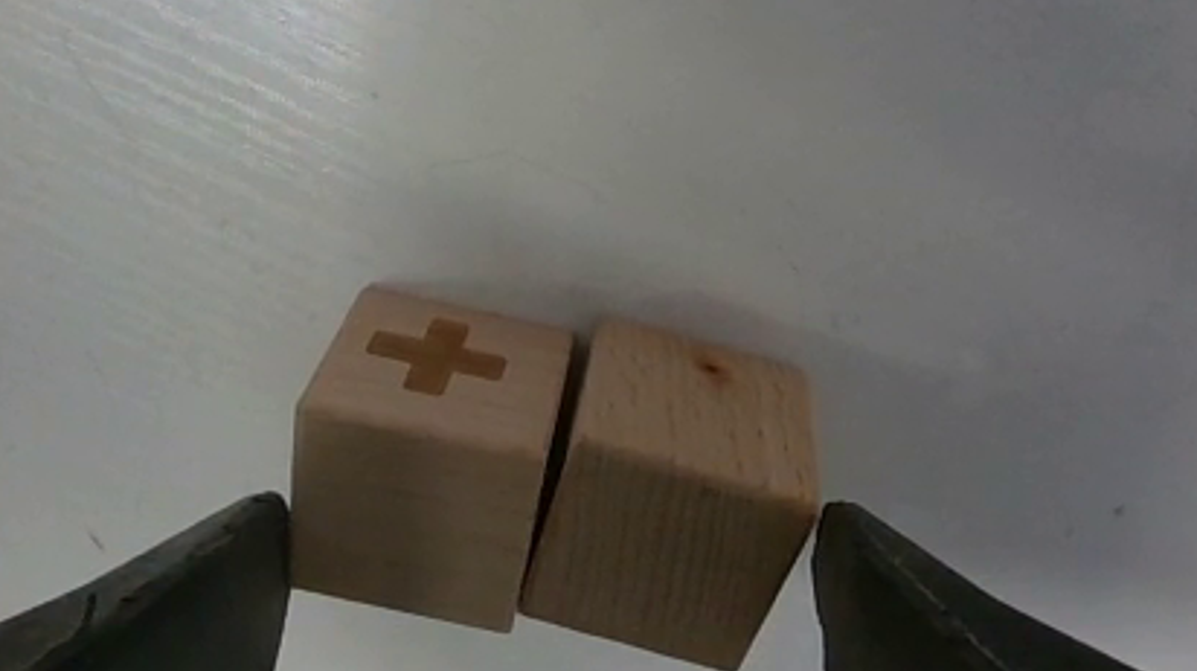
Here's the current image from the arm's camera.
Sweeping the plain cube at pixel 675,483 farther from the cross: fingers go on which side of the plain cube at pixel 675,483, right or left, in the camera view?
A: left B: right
A
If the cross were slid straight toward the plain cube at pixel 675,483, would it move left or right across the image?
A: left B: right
B
